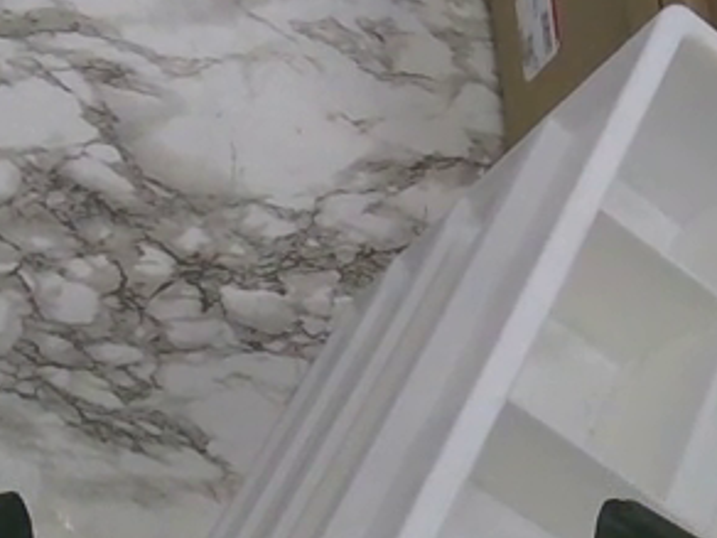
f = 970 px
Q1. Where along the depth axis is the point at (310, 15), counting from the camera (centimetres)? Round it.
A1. Maybe 57 centimetres.

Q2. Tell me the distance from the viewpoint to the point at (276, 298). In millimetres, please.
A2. The point at (276, 298) sits about 498 millimetres away.

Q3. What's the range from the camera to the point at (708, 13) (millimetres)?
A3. About 400 millimetres.

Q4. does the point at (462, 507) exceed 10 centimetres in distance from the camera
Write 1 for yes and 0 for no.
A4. 1

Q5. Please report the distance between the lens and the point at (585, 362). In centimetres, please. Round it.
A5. The depth is 30 centimetres.

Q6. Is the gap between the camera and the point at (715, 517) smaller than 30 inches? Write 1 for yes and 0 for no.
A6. 1

